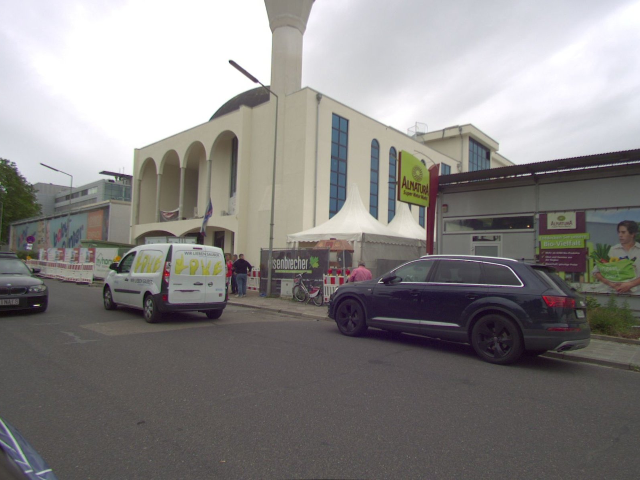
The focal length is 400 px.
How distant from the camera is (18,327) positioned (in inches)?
319

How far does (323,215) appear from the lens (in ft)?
82.2

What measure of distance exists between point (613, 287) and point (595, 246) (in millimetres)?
1356

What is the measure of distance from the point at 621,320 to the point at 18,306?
1396cm

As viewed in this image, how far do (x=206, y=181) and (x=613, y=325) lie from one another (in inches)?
1200

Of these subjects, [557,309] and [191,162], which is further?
[191,162]

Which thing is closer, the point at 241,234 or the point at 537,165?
the point at 537,165

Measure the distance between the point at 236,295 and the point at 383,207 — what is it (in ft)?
72.5

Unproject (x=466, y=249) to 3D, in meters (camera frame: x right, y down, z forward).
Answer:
(5.98, 0.36, 16.19)

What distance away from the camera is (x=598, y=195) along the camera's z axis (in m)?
13.2

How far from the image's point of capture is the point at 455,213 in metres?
16.5

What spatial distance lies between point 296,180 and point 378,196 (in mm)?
7822

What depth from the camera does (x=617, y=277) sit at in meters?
12.7

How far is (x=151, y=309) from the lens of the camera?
896 centimetres

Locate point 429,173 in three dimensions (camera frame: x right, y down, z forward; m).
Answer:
(4.15, -2.43, 14.99)

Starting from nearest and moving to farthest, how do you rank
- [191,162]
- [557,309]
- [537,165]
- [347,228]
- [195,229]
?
1. [557,309]
2. [537,165]
3. [347,228]
4. [195,229]
5. [191,162]

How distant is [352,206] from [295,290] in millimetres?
7462

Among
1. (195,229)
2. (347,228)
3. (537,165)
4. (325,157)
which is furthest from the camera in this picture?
(195,229)

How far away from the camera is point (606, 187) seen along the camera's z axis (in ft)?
42.8

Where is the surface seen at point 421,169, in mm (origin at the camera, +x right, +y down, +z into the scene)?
(3641, -2494, 14316)

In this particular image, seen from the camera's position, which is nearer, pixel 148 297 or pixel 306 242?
pixel 148 297

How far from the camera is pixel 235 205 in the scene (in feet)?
89.1

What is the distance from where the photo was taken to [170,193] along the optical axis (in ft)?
137
